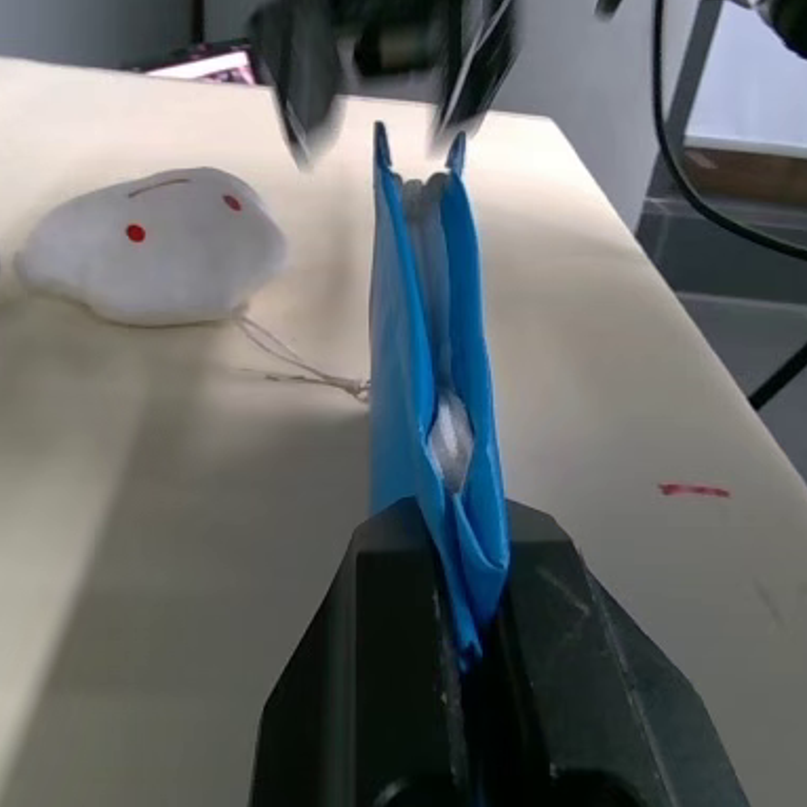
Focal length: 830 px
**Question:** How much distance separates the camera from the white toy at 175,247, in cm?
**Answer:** 28.6cm.

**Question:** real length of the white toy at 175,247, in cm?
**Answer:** 9.3cm.

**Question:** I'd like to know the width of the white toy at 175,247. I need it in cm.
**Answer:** 5.3cm.

